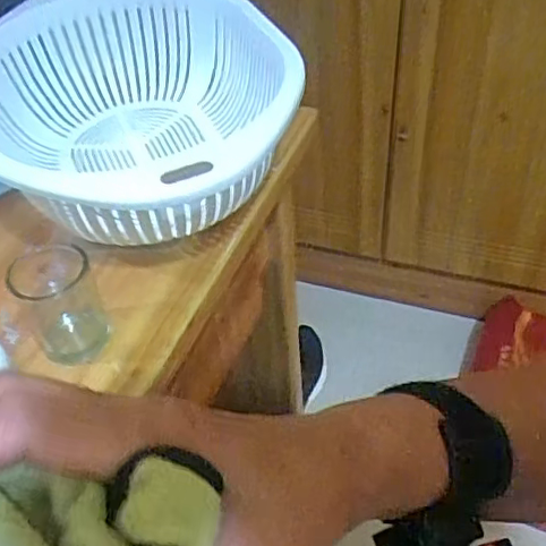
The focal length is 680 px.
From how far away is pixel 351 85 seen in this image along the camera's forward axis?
1.04 meters

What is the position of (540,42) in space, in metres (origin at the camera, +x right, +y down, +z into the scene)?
(0.340, -0.293, 0.887)

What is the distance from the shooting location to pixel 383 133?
1112 mm

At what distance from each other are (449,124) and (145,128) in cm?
60.7

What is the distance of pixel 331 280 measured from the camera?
1.39m

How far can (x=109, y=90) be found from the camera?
2.133 feet

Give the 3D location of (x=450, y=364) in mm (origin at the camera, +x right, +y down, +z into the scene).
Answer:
(356, 184, 1368)

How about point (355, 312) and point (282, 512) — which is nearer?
point (282, 512)

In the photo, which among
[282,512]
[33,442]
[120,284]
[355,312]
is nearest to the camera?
[33,442]

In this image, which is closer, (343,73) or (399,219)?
(343,73)

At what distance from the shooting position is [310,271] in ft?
4.50

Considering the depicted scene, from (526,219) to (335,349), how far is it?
41.9 centimetres

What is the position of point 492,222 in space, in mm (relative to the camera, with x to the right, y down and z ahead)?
(377, -86, 1186)

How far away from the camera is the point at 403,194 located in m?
1.23

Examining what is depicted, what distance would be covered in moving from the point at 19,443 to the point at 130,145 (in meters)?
0.46

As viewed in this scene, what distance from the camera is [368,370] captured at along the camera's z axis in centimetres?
132.9

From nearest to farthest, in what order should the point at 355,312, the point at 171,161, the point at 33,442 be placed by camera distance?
the point at 33,442
the point at 171,161
the point at 355,312

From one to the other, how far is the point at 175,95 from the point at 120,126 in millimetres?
62

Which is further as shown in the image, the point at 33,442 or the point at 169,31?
the point at 169,31

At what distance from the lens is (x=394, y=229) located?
1.29 meters

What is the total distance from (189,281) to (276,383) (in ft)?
1.81

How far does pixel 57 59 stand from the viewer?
0.62 metres

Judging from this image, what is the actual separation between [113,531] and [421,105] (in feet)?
3.19
